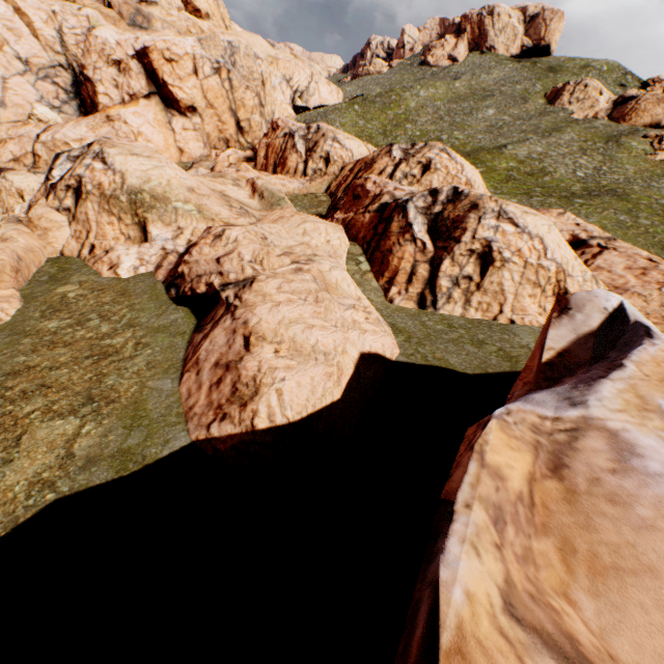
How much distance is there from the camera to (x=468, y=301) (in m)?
19.2

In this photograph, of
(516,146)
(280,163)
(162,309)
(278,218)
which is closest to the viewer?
(162,309)

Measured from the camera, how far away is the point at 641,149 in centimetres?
5212

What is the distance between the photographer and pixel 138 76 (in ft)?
156

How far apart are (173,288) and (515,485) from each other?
1828 cm

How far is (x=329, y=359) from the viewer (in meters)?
12.9

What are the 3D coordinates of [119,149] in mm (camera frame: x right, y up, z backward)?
(-14509, 12451, -22703)

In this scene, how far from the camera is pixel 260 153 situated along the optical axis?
47.3 m

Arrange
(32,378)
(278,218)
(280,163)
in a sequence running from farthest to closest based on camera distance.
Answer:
1. (280,163)
2. (278,218)
3. (32,378)

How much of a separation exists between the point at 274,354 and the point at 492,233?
48.1 feet

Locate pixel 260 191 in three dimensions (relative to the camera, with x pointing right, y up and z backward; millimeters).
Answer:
(-6863, 13576, -32062)

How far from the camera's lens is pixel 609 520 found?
3646 millimetres

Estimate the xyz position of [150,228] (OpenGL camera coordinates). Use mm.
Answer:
(-11613, 6622, -21297)

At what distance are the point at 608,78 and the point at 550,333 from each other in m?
109

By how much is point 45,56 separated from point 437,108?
68.0m

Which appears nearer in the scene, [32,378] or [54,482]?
[54,482]

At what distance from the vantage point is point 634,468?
162 inches

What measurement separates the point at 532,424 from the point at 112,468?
1134 cm

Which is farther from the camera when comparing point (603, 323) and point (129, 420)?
point (129, 420)

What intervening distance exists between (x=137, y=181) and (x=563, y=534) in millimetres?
26501

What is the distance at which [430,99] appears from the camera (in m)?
72.8

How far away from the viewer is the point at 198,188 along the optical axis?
24.9 metres

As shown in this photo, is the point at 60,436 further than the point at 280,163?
No
